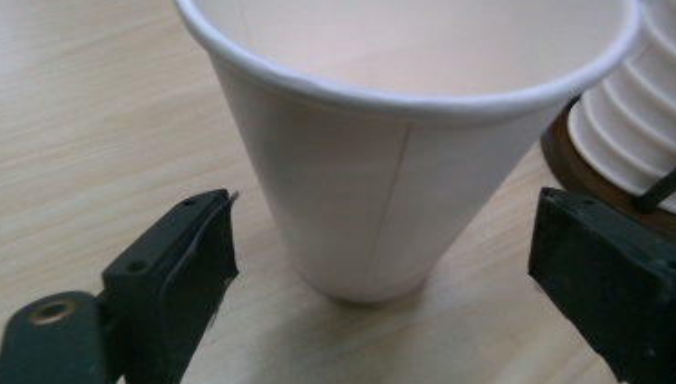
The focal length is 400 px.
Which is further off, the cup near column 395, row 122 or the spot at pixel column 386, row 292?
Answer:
spot at pixel column 386, row 292
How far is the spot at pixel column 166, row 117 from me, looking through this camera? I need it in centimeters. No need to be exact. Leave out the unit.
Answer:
20
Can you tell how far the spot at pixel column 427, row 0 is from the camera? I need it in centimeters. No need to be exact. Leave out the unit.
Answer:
12
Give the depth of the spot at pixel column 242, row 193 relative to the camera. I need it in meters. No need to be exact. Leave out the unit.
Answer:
0.18
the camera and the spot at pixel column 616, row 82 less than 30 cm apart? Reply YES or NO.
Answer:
YES
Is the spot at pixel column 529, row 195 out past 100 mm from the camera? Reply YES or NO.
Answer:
YES
